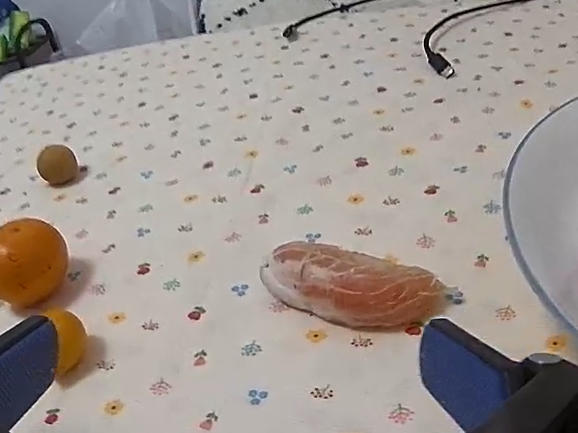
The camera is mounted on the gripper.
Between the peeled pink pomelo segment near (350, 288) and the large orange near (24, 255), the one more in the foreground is the peeled pink pomelo segment.
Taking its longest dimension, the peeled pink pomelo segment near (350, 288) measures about 7.2 cm.
